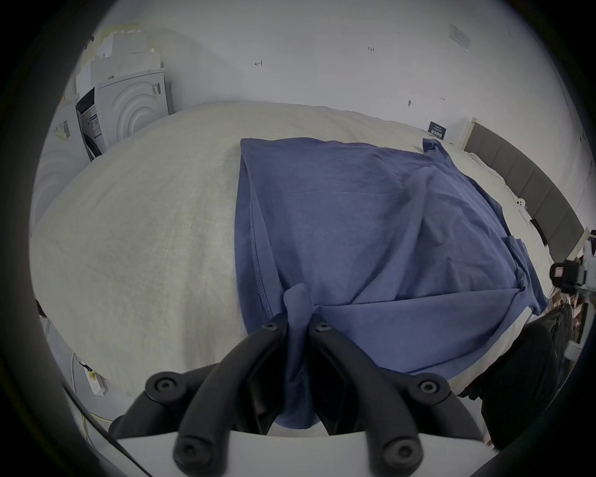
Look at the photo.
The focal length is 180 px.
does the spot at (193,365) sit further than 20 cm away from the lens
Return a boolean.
False

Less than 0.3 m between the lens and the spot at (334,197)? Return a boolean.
True

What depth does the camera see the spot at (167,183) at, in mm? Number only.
190

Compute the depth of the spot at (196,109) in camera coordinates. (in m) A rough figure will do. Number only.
0.62

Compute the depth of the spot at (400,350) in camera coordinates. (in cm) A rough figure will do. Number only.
10

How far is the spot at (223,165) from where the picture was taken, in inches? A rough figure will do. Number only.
9

